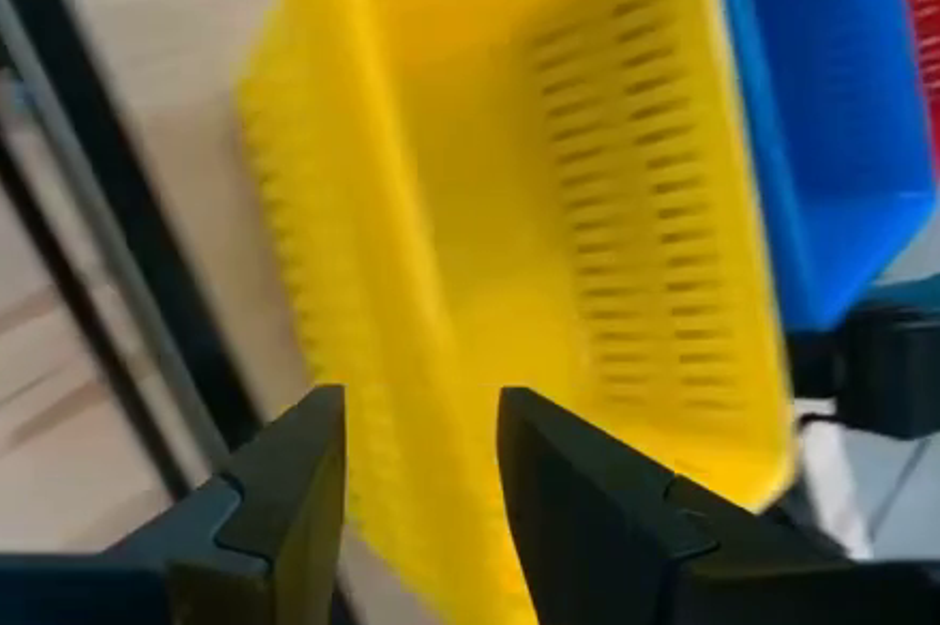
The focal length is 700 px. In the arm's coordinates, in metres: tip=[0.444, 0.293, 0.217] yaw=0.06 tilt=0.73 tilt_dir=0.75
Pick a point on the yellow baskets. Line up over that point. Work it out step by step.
Yellow baskets: pixel (540, 230)
Spot straight below the gripper: (95, 383)
Error right in the picture ≈ 0.102 m
Error up in the picture ≈ 0.052 m
Picture right, in the arm's axes = (cos(yaw), sin(yaw)) = (cos(0.06), sin(0.06)) = (0.998, 0.060)
Picture up, in the arm's axes = (-sin(yaw), cos(yaw)) = (-0.060, 0.998)
Move = error right × picture right + error up × picture up = 0.102 × (0.998, 0.060) + 0.052 × (-0.060, 0.998) = (0.099, 0.058) m
Goal = tip + move = (0.444, 0.293) + (0.099, 0.058) = (0.543, 0.351) m
Length of the move = √(0.099² + 0.058²) = 0.115 m
Already lined up (within 0.02 m)? 0.115 ≥ 0.02, so no
